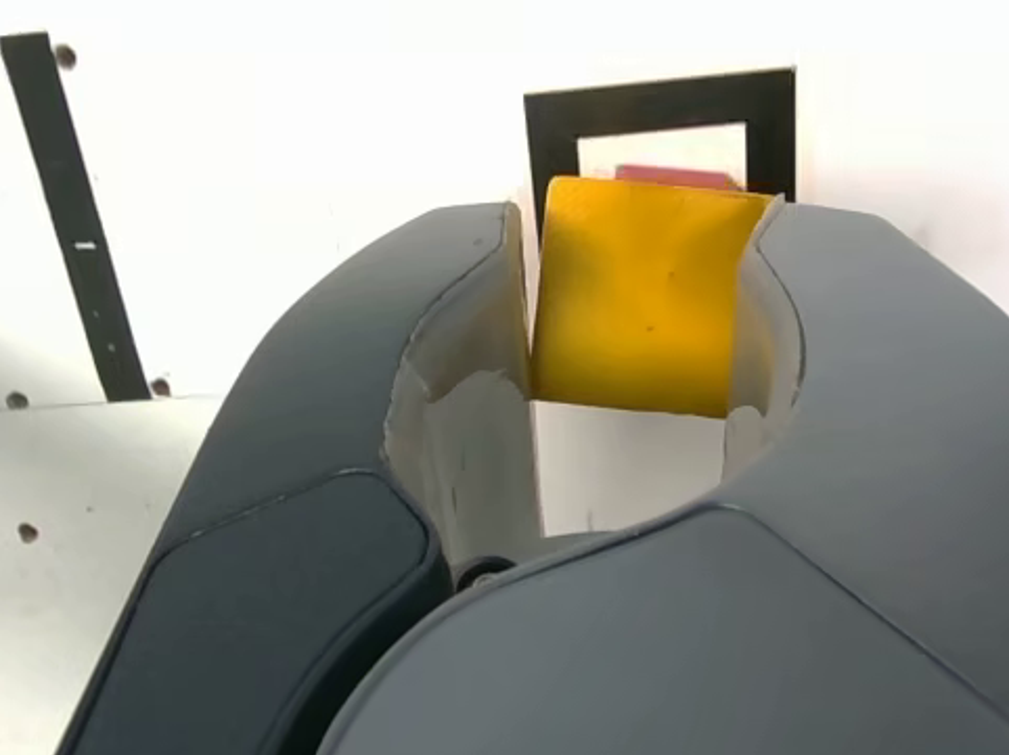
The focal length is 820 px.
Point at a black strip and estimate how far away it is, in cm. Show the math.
Pixel: (28, 55)
Opposite edges: (21, 33), (129, 399)
Span in the image = √((129 - 21)² + (399 - 33)²) = 382 px
True span ≈ 14.8 cm
Distance = focal length × true span / span in the image = 820 × 14.8 / 382 = 31.8 cm
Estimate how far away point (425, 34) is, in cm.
29.1
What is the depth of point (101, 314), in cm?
33.2
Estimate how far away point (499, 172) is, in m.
0.306
